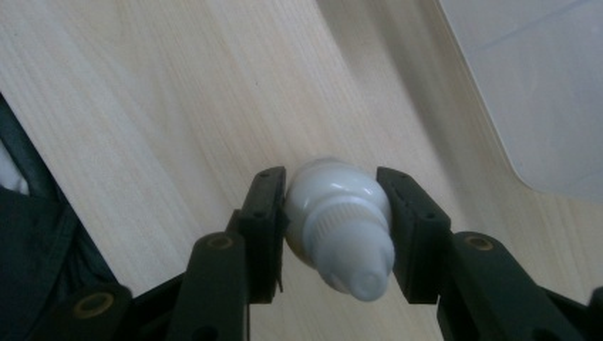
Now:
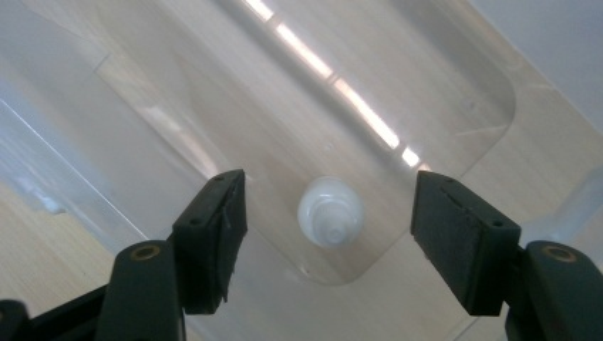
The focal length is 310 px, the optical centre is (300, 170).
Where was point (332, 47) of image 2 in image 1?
out of view
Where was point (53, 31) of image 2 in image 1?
out of view
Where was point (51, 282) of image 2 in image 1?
[208, 80]
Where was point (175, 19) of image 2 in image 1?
out of view
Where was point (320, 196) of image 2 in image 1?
moved
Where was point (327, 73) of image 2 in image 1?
out of view
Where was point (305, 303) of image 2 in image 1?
[497, 194]
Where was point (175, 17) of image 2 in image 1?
out of view
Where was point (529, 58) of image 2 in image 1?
out of view
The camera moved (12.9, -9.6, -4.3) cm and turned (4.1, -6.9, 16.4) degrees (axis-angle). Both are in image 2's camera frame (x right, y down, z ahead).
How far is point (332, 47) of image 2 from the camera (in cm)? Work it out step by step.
In image 1: out of view, so can't triangulate
Estimated depth ≈ 19.2 cm
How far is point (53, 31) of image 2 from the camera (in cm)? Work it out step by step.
In image 1: out of view, so can't triangulate
Estimated depth ≈ 19.6 cm
